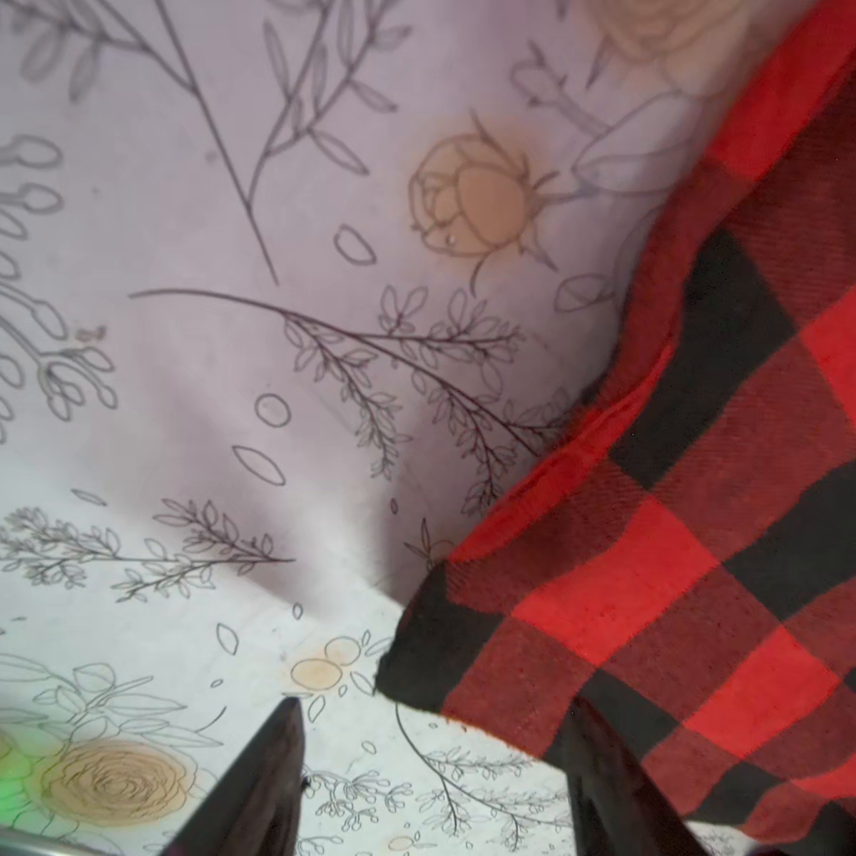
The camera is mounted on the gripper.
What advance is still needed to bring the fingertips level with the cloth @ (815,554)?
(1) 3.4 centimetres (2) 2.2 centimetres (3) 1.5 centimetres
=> (1)
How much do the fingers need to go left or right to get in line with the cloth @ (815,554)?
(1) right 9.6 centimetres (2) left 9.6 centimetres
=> (1)
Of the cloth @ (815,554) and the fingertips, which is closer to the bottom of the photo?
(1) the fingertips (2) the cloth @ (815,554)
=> (1)
